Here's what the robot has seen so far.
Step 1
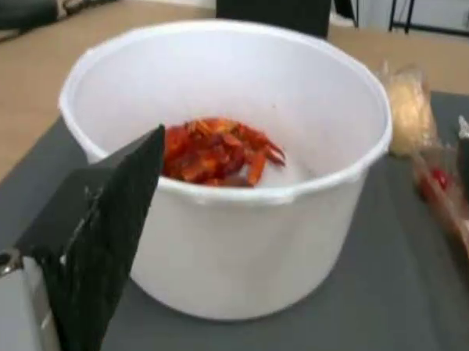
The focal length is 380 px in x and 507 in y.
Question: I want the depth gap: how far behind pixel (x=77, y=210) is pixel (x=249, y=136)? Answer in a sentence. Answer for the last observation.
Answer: The additional distance from the camera to pixel (x=249, y=136), beyond pixel (x=77, y=210), is 28 centimetres.

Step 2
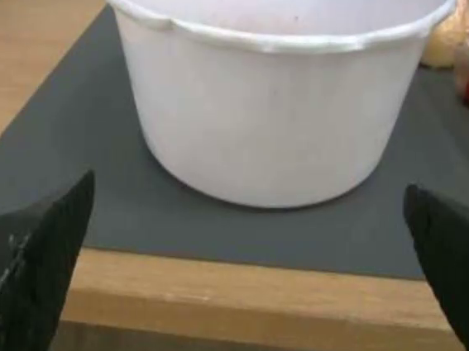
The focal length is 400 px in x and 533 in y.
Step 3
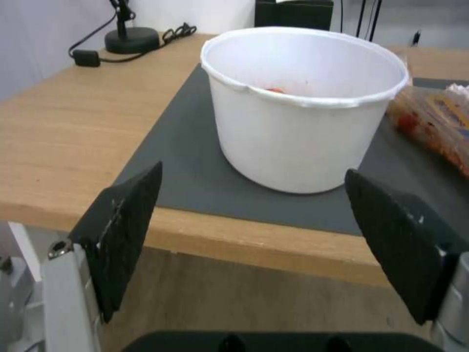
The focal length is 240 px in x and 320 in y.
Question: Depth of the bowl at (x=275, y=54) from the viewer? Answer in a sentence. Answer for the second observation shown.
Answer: The distance from the camera to the bowl at (x=275, y=54) is 19 centimetres.

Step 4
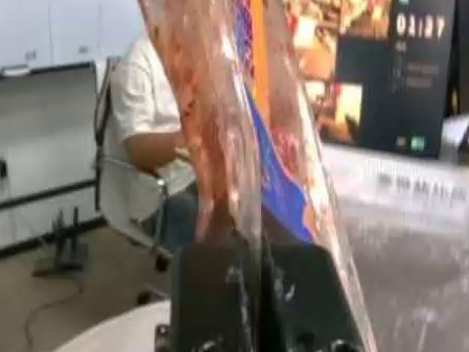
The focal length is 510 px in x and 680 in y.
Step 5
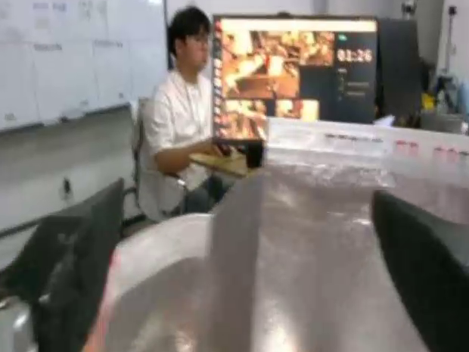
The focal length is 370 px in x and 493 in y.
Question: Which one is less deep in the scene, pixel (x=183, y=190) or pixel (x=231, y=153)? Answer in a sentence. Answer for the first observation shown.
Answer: Of pixel (x=183, y=190) and pixel (x=231, y=153), the camera is closer to pixel (x=183, y=190).

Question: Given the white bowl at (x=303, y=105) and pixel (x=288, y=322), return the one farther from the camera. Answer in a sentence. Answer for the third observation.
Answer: Of the white bowl at (x=303, y=105) and pixel (x=288, y=322), the one sitting further away is pixel (x=288, y=322).

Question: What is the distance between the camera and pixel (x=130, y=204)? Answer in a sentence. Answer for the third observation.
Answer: The estimated depth of pixel (x=130, y=204) from the camera is 9 centimetres.

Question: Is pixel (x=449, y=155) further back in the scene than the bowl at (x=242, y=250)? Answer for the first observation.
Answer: yes

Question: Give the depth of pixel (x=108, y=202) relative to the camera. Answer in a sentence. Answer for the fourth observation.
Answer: The estimated depth of pixel (x=108, y=202) from the camera is 208 centimetres.

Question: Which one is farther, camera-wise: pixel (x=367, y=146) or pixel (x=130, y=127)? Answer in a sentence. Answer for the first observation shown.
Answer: Measured from the camera, the farther of pixel (x=367, y=146) and pixel (x=130, y=127) is pixel (x=130, y=127).

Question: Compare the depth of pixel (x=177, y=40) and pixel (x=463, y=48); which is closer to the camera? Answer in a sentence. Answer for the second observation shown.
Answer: Of pixel (x=177, y=40) and pixel (x=463, y=48), the one in front from the camera's view is pixel (x=177, y=40).

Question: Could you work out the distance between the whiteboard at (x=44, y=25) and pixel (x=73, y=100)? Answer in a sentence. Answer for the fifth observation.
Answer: distance from the whiteboard at (x=44, y=25) to pixel (x=73, y=100) is roughly 42 centimetres

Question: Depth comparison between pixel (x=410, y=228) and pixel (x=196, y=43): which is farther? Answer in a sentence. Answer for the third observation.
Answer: Between pixel (x=196, y=43) and pixel (x=410, y=228), the one that lies farther from the camera is pixel (x=196, y=43).

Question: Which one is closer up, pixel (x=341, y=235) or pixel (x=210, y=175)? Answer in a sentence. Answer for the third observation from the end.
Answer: Of the two, pixel (x=341, y=235) and pixel (x=210, y=175), the one nearest the camera is pixel (x=341, y=235).

